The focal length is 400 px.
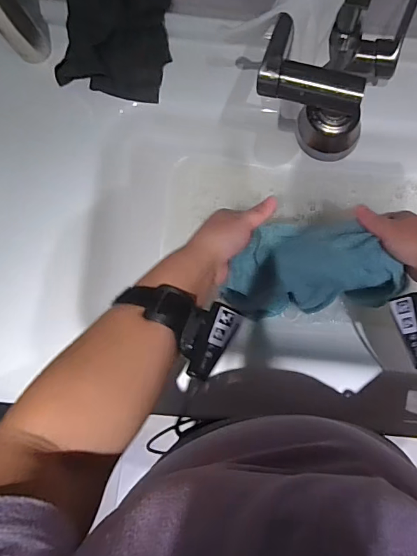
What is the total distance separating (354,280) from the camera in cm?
42.7

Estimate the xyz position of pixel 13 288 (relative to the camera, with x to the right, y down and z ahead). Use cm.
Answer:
(-22.7, 1.1, 53.2)

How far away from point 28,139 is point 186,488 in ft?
1.550

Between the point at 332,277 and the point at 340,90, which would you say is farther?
the point at 332,277

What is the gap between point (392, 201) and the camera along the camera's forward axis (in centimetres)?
56.4

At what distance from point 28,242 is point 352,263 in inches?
15.66

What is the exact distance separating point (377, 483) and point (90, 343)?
0.230m

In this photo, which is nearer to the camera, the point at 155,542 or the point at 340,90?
the point at 155,542

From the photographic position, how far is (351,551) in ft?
0.642

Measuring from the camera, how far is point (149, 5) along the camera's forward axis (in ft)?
1.619

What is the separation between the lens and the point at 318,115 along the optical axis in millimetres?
294

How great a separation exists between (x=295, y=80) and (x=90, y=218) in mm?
344

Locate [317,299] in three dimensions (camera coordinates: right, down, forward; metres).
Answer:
(0.142, 0.026, 0.484)

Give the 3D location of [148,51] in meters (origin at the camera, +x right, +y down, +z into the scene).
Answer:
(-0.069, -0.289, 0.516)

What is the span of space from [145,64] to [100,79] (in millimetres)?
60

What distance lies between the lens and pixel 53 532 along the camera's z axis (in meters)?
0.232

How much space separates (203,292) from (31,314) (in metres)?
0.249

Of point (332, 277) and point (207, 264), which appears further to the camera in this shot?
point (332, 277)

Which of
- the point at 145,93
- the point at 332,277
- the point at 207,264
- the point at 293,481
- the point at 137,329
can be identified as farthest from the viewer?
the point at 145,93

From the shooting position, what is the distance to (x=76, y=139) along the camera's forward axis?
53.8 cm

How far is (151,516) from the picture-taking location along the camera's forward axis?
0.771 feet

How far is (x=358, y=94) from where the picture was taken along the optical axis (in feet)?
0.845

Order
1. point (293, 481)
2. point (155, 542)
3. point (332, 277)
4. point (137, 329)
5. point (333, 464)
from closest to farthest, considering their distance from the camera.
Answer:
point (155, 542), point (293, 481), point (333, 464), point (137, 329), point (332, 277)
